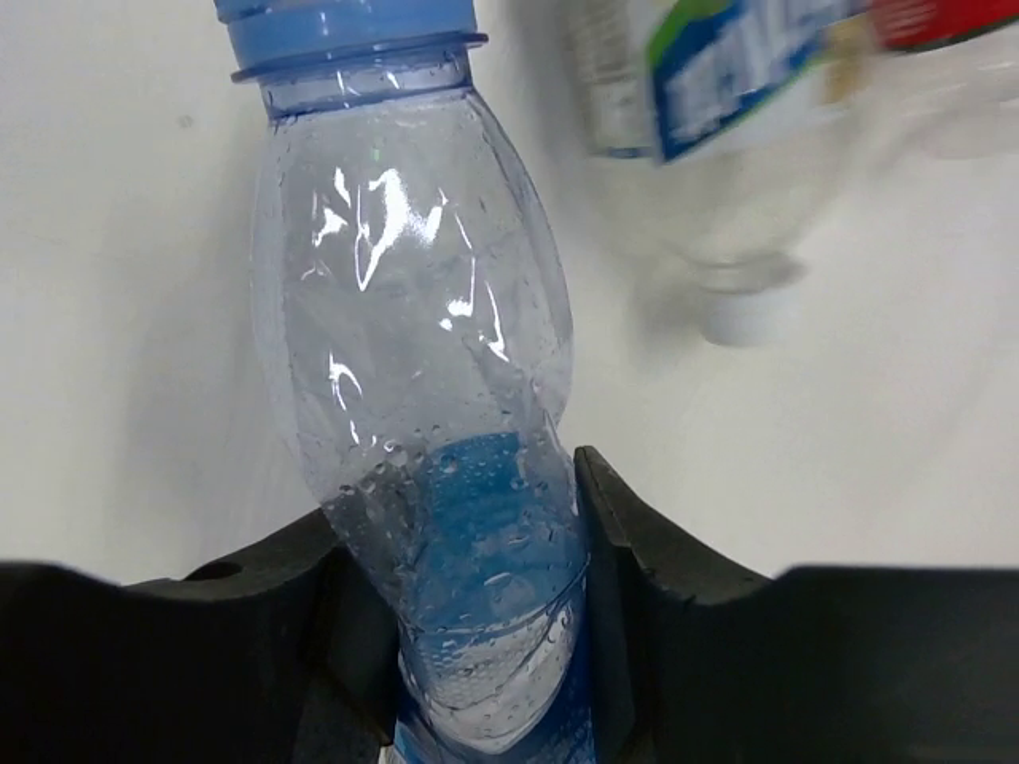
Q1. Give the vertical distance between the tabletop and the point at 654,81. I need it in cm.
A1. 6

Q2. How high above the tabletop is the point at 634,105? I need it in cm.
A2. 5

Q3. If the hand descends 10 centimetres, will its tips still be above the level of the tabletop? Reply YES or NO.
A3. NO.

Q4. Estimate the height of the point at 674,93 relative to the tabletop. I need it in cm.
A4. 6

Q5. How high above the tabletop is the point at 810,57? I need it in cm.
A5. 7

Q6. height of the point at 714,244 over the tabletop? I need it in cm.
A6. 5

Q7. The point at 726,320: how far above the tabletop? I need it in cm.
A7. 4

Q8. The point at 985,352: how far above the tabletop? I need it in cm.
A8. 0

